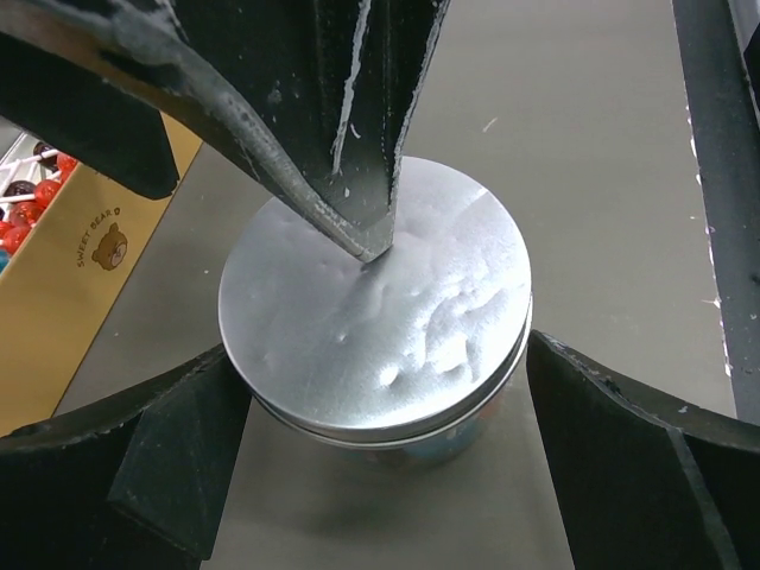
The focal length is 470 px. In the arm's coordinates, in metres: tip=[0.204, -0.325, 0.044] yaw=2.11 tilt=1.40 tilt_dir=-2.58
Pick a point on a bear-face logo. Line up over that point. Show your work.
Bear-face logo: pixel (109, 254)
Going straight down, the gripper lands at: (389, 345)
Error right in the picture ≈ -0.126 m
Error up in the picture ≈ 0.053 m
Picture right, in the arm's axes = (cos(yaw), sin(yaw)) = (cos(2.11), sin(2.11)) = (-0.513, 0.858)
Picture up, in the arm's axes = (-sin(yaw), cos(yaw)) = (-0.858, -0.513)
Move = error right · picture right + error up · picture up = -0.126 · (-0.513, 0.858) + 0.053 · (-0.858, -0.513) = (0.019, -0.135) m
Target = tip + move = (0.204, -0.325) + (0.019, -0.135) = (0.223, -0.460) m
Length of the move = √(0.019² + (-0.135)²) = 0.136 m
Lined up before moving (within 0.02 m)? 0.136 ≥ 0.02, so no
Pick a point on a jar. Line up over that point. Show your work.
Jar: pixel (386, 356)
Going straight down, the gripper lands at: (389, 345)
Error right in the picture ≈ 0.005 m
Error up in the picture ≈ -0.021 m
Picture right, in the arm's axes = (cos(yaw), sin(yaw)) = (cos(2.11), sin(2.11)) = (-0.513, 0.858)
Picture up, in the arm's axes = (-sin(yaw), cos(yaw)) = (-0.858, -0.513)
Move = error right · picture right + error up · picture up = 0.005 · (-0.513, 0.858) + (-0.021) · (-0.858, -0.513) = (0.015, 0.015) m
Target = tip + move = (0.204, -0.325) + (0.015, 0.015) = (0.219, -0.310) m
Length of the move = √(0.015² + 0.015²) = 0.021 m
Lined up before moving (within 0.02 m)? 0.021 ≥ 0.02, so no
